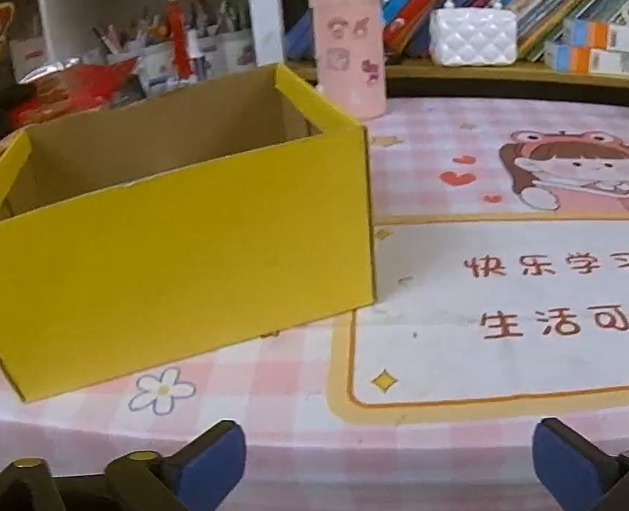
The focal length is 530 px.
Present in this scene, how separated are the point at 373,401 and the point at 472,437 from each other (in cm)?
5.5

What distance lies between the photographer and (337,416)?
10.12 inches

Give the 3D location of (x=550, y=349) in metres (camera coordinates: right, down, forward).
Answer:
(0.134, 0.053, 0.276)

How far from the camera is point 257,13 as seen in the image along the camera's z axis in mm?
683

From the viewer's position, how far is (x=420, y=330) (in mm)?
304

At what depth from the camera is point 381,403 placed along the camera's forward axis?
26.1cm

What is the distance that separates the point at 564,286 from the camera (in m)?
0.32

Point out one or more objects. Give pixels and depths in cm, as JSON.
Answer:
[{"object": "yellow cardboard box", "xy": [163, 251], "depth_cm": 26.7}, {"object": "pink cylinder", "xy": [351, 56], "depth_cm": 59.7}, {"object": "pink checked tablecloth", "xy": [459, 449], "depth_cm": 23.1}, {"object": "white quilted handbag", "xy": [472, 32], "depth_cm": 67.5}]

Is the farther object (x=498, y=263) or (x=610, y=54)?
(x=610, y=54)

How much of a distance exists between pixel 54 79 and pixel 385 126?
56.7 cm

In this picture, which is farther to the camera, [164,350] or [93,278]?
[164,350]

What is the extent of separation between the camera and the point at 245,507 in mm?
270

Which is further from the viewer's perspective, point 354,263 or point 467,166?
point 467,166

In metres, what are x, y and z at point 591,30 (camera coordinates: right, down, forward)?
(0.389, -0.341, 0.646)

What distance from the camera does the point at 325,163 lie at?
271 mm

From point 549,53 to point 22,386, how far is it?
0.77 m

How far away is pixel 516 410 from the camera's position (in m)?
0.24

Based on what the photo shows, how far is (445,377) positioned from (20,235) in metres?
0.23
